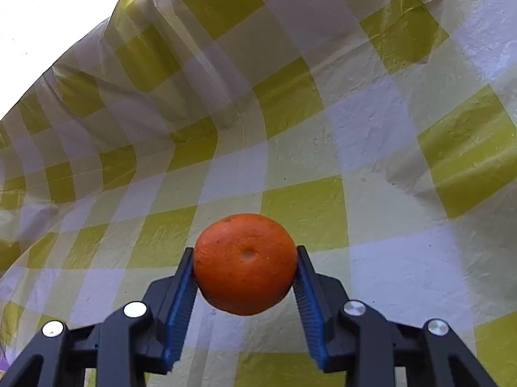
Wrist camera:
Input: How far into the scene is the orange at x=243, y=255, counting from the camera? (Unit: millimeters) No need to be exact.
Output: 101
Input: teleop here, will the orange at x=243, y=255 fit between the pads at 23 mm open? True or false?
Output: False
